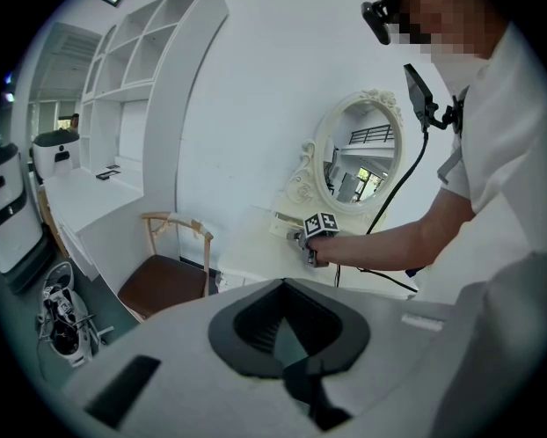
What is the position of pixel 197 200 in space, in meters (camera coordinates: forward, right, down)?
(0.817, -0.509, -0.120)

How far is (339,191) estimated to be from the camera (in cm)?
77.4

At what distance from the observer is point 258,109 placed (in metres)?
0.574

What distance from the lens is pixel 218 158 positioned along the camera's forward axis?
69.7cm

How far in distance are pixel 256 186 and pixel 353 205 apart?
2.032 feet

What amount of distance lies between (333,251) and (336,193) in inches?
22.51

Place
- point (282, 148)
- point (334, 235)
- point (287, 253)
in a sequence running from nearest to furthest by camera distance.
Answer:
1. point (334, 235)
2. point (287, 253)
3. point (282, 148)

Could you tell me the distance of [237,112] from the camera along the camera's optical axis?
1.915ft

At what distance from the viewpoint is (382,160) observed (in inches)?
26.57

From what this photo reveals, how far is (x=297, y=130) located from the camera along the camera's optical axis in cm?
61.0

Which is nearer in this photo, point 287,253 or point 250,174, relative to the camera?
point 287,253

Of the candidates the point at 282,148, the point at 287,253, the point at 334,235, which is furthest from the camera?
the point at 282,148

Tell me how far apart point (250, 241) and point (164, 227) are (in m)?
0.522

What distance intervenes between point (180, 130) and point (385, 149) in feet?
4.250

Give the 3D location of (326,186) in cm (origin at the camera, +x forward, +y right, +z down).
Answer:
(67.7, 28.8, -17.5)

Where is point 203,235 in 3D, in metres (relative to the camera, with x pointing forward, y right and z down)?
(0.653, -0.368, 0.086)

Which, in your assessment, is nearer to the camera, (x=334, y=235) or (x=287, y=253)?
(x=334, y=235)

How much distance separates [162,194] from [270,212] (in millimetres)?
694

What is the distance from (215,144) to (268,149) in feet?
1.018

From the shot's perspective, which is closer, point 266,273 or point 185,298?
point 266,273

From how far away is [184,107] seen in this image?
1.815 feet

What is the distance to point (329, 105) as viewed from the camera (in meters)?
0.532

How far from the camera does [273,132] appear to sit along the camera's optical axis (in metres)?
0.624
